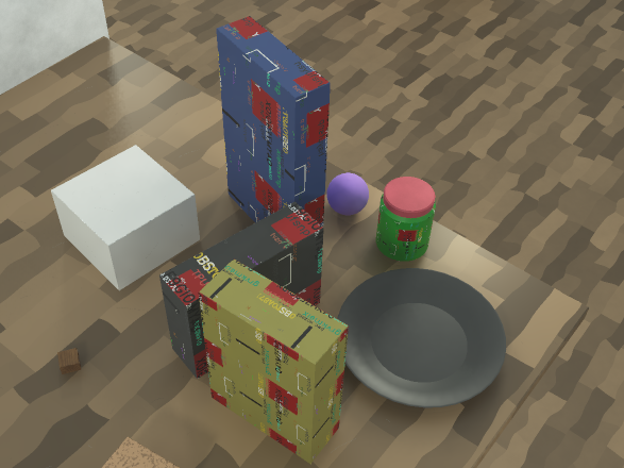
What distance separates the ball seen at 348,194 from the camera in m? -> around 1.266 m
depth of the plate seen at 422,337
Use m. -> around 1.151 m
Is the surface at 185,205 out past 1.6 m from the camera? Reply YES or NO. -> NO
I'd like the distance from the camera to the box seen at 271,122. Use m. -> around 1.095 m
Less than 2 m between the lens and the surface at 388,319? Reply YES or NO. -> YES
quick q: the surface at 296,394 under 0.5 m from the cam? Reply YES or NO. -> NO
